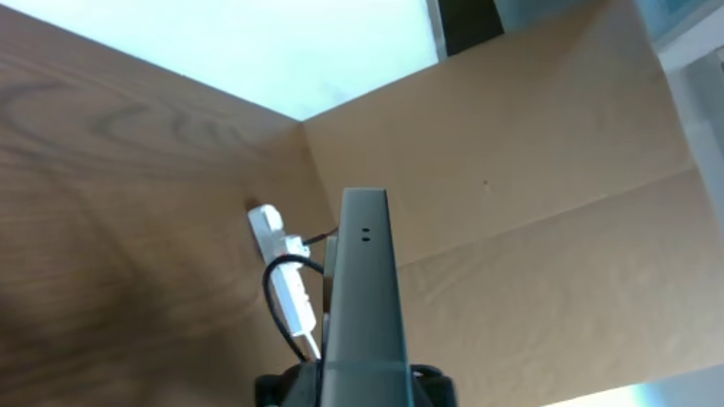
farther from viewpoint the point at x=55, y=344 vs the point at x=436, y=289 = point at x=436, y=289
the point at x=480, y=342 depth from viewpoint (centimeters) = 103.5
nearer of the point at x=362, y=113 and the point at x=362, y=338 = point at x=362, y=338
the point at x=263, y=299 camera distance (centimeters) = 67.4
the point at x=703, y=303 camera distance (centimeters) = 93.8
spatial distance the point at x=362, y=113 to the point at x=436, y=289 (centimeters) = 44.3
